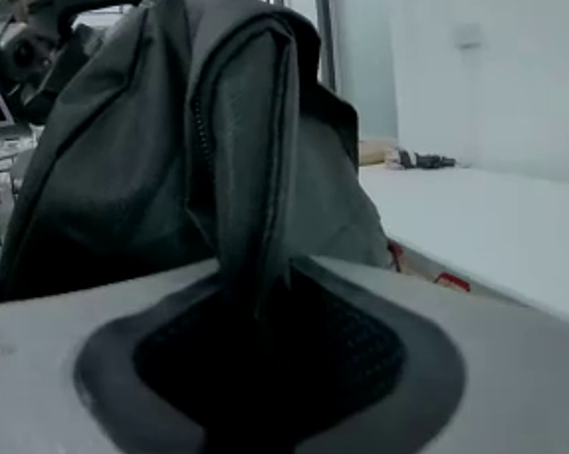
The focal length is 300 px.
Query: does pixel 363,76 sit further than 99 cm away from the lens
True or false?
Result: true
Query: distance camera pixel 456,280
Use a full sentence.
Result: The distance from the camera to pixel 456,280 is 46.5 cm.
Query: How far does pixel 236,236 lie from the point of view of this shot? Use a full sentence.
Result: Pixel 236,236 has a depth from the camera of 9.6 cm.
